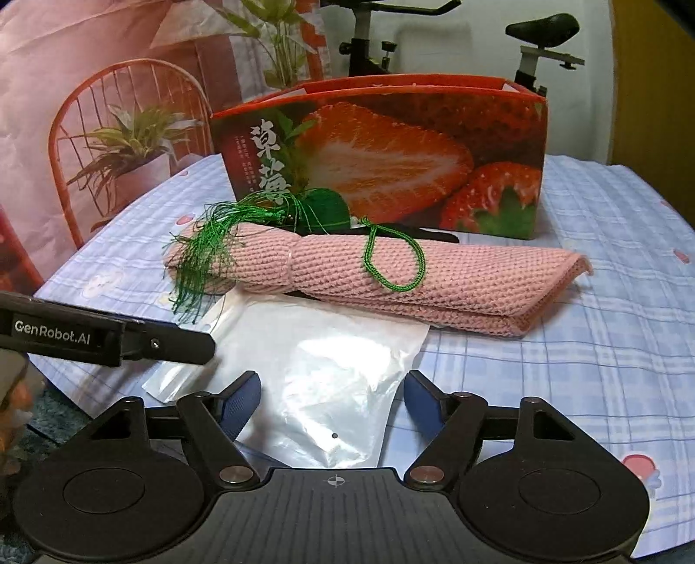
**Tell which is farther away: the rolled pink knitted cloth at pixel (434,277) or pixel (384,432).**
the rolled pink knitted cloth at pixel (434,277)

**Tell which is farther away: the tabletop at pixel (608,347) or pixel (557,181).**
pixel (557,181)

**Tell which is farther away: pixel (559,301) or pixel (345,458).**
pixel (559,301)

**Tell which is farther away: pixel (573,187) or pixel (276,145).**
pixel (573,187)

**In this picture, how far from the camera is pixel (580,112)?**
78.4 cm

